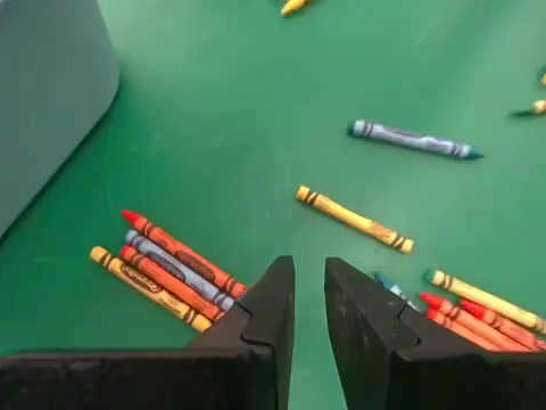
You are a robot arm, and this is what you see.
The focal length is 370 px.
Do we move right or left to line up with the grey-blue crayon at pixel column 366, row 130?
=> Right.
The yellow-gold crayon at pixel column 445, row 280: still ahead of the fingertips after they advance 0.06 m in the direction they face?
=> Yes.
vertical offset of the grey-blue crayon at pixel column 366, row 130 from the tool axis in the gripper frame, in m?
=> Up: 0.021 m.
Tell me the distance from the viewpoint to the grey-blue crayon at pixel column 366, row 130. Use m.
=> Approximately 0.244 m.
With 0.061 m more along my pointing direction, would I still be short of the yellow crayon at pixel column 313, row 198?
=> Yes.
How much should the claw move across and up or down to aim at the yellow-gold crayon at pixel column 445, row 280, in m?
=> Right: 0.092 m; down: 0.063 m.
